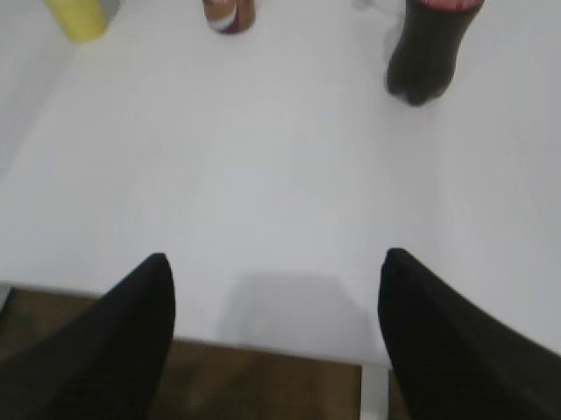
* **the dark cola bottle @ (432, 48) z distance from camera:** 35.3 centimeters
* **far object the spot at pixel (383, 112) vs the spot at pixel (454, 400):** the spot at pixel (383, 112)
* **the spot at pixel (215, 225) distance from the dark cola bottle @ (432, 48):** 22.9 centimeters
* **camera depth of the spot at pixel (215, 225):** 35.0 centimeters
* **less depth (the spot at pixel (178, 339) vs the spot at pixel (488, 321)):** the spot at pixel (488, 321)
* **further back: the spot at pixel (64, 238) or the spot at pixel (218, 95):** the spot at pixel (218, 95)
